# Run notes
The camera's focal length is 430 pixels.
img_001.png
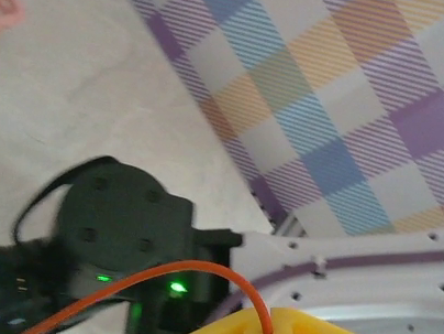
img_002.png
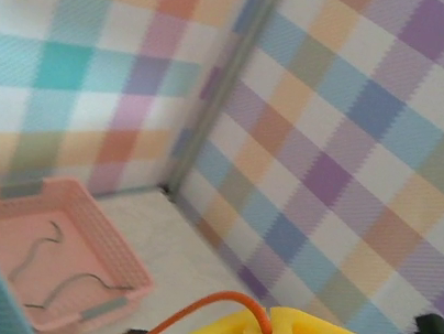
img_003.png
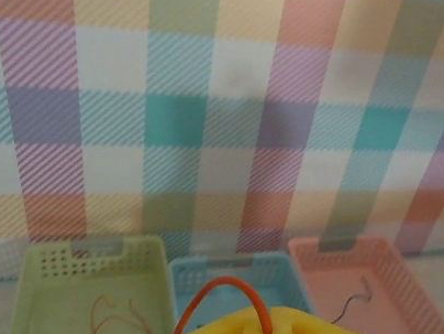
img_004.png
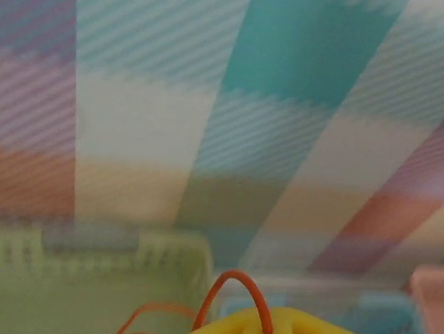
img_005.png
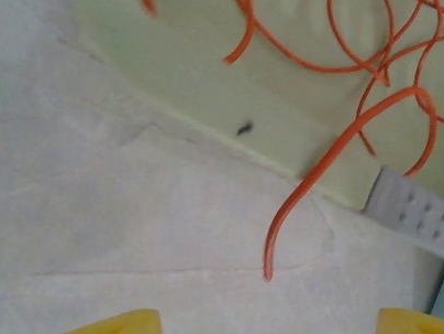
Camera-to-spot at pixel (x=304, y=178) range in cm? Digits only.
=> 7.6
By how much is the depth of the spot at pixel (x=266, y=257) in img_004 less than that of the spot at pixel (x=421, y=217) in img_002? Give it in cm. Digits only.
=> 27.7
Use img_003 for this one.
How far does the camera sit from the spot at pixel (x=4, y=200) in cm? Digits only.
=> 67.7
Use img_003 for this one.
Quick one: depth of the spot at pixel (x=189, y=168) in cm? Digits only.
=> 70.1
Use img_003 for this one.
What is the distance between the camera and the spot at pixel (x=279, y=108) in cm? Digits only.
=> 66.6
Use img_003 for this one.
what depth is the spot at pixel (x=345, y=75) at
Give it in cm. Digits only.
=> 65.2
